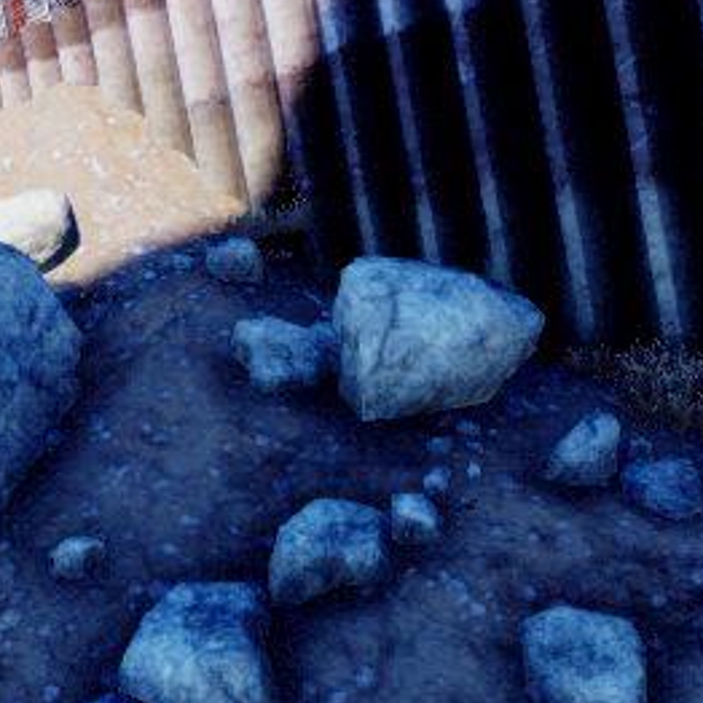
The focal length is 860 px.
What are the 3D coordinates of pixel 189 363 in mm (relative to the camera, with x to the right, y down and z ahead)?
(-900, 44, 4702)

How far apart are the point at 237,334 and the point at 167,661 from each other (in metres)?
1.95

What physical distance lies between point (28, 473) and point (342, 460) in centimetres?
151

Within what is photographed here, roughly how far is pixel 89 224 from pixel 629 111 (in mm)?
3855

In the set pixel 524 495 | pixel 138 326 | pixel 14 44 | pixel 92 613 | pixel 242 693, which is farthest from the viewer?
pixel 14 44

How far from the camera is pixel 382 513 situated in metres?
3.65

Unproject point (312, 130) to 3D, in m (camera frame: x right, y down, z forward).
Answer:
(-0.31, -1.71, 6.39)

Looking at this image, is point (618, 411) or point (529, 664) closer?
point (529, 664)

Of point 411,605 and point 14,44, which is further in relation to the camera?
point 14,44

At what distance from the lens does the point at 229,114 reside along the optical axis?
6.90 m

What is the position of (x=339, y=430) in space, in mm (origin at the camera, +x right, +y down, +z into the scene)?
(-69, 359, 4218)

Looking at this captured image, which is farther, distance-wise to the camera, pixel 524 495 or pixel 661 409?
pixel 661 409

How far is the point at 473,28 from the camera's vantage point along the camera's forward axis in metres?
5.47

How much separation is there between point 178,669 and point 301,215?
4.04 meters

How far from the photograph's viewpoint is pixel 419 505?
357 cm

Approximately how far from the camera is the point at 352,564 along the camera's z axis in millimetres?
3411

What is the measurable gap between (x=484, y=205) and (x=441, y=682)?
3399 mm

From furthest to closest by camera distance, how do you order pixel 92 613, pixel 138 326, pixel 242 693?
1. pixel 138 326
2. pixel 92 613
3. pixel 242 693

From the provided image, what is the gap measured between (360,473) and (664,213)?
2.53m

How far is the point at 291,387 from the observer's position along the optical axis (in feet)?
14.6

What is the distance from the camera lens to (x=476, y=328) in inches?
162

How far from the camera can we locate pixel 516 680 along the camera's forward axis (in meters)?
3.03

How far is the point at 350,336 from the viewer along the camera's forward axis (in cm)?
422
